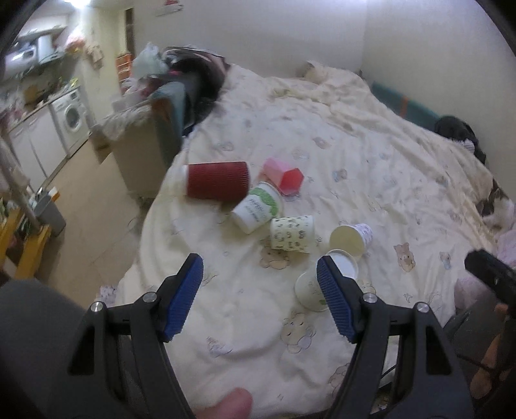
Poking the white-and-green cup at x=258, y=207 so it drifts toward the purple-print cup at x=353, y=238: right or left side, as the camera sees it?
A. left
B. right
A. left
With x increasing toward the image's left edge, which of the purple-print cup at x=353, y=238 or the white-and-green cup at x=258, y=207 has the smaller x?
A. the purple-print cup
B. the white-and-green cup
A. the purple-print cup
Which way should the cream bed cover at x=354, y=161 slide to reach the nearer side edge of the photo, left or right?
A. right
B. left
A. right
